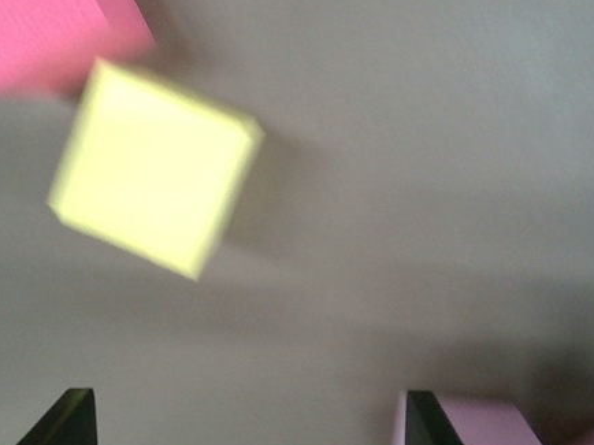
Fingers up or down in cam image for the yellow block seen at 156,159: up
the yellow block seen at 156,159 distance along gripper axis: 4.6 cm
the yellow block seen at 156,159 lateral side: left
